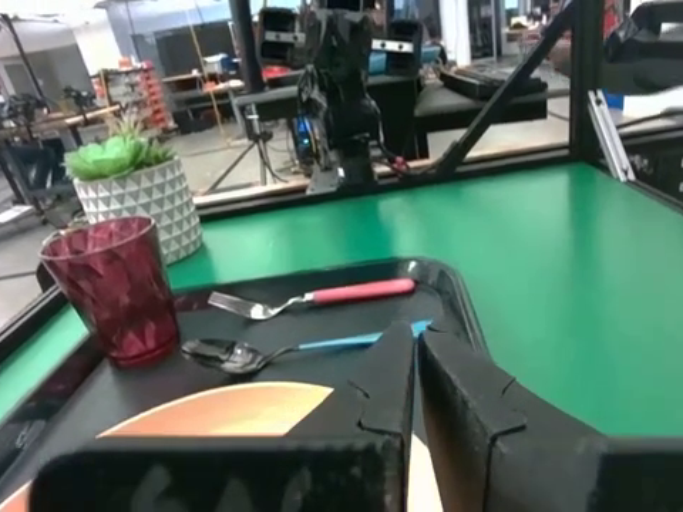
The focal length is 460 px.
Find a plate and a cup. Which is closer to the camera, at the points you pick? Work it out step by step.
Plate: at (259, 407), depth ≈ 31.5 cm
Cup: at (101, 258), depth ≈ 38.5 cm
Compare the depths: 31.5 < 38.5
Closer: plate
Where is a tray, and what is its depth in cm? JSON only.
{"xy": [88, 396], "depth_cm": 40.3}
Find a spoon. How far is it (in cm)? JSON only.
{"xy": [231, 356], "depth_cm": 38.2}
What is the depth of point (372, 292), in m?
0.462
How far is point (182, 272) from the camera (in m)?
0.634
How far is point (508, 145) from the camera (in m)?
0.861
